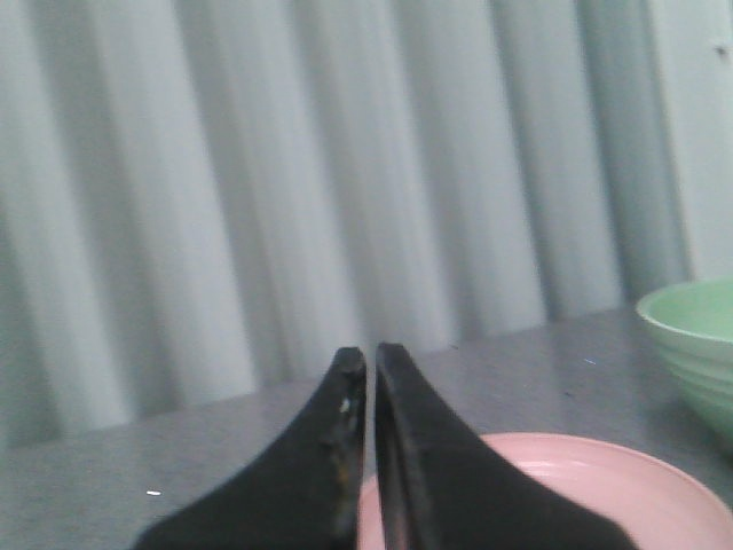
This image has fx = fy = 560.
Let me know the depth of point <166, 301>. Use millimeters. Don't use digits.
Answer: six hundred sixty-five millimetres
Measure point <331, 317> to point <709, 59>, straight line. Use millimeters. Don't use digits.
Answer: five hundred eighty-one millimetres
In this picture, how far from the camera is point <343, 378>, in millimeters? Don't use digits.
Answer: ninety-five millimetres
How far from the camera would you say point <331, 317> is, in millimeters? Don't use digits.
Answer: seven hundred twenty-five millimetres
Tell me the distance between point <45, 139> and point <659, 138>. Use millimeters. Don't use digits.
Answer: seven hundred sixty millimetres
